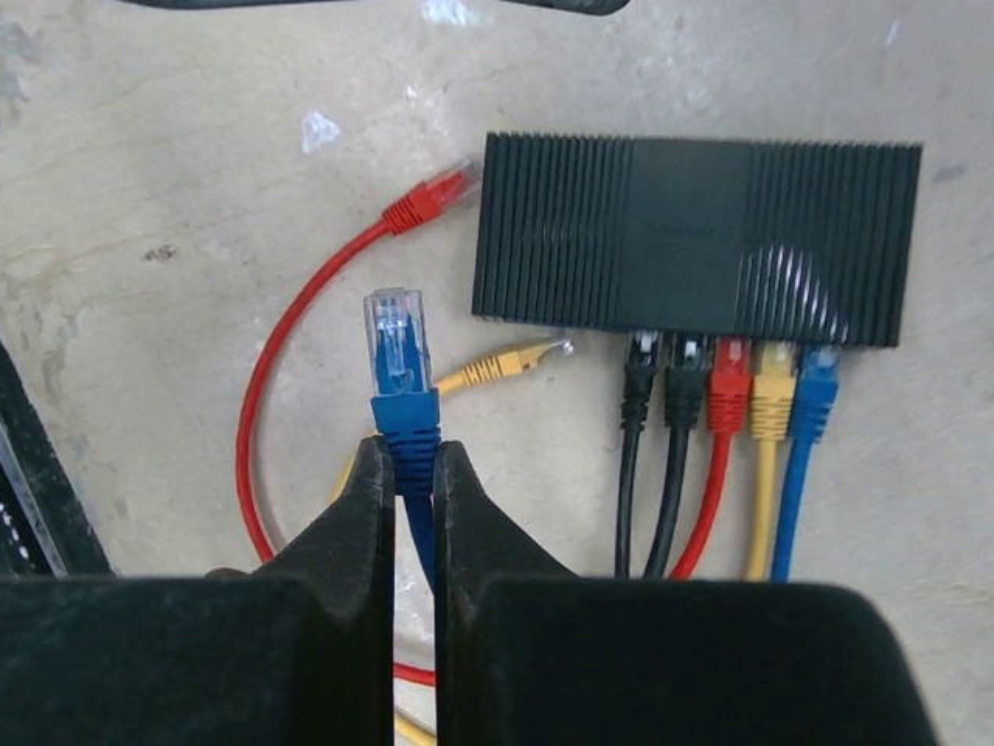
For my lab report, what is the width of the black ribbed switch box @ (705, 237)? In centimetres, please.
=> 6.4 cm
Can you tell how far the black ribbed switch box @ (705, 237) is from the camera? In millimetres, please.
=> 225 mm
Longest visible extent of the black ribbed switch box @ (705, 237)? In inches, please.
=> 5.4 in
